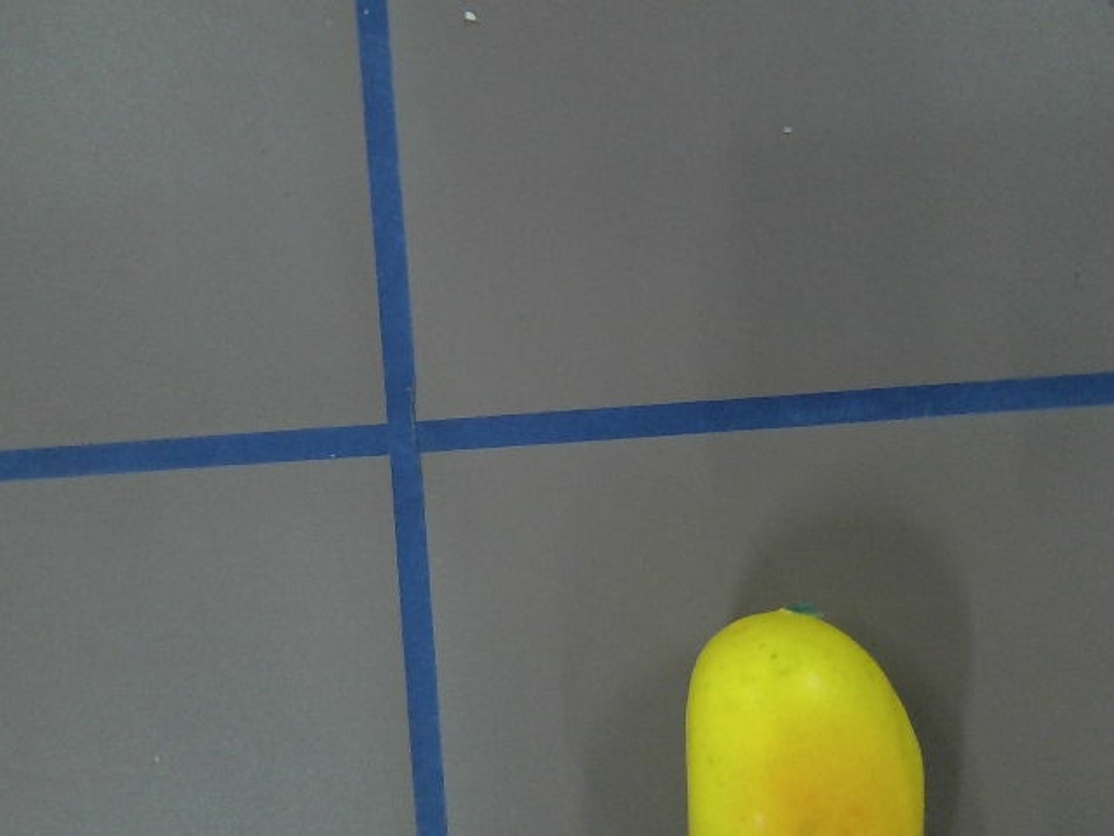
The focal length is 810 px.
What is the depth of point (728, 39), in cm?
24.6
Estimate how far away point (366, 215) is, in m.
0.255
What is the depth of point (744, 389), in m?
0.250
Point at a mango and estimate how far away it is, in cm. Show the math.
Position in the image: (803, 748)
Edges: (686, 721), (909, 721)
Span in the image = 909 − 686 = 223 px
True span ≈ 5.7 cm
Depth = focal length × true span ÷ span in the image = 810 × 5.7 ÷ 223 = 20.7 cm
